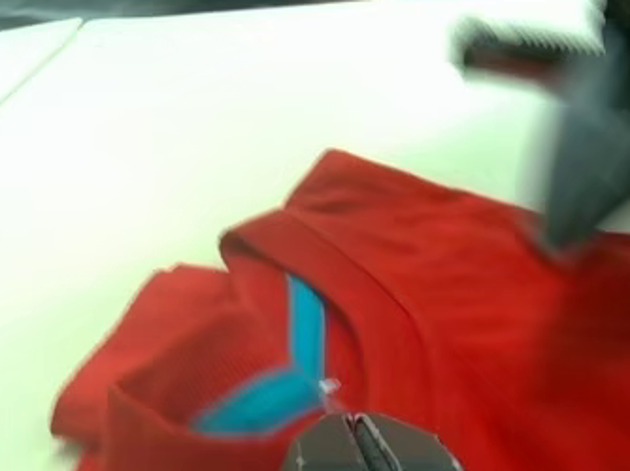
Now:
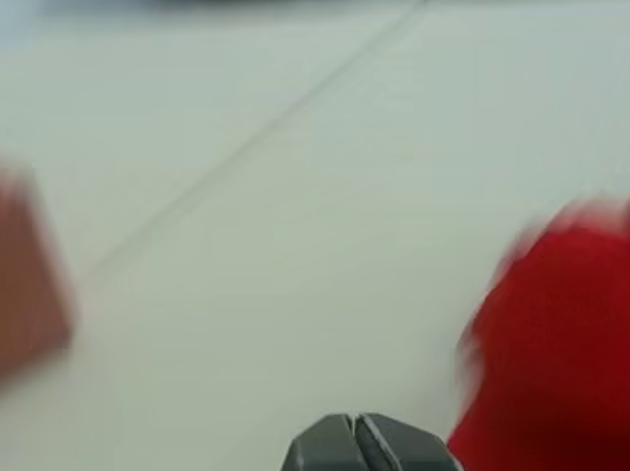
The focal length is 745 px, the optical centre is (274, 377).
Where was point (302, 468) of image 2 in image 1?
on the gripper
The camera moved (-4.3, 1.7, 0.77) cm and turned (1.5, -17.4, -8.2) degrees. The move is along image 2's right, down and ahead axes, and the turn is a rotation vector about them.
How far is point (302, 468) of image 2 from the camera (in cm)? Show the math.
Same point in image 1: it moves with the camera, so can't triangulate
Depth by eye ≈ 7.3 cm
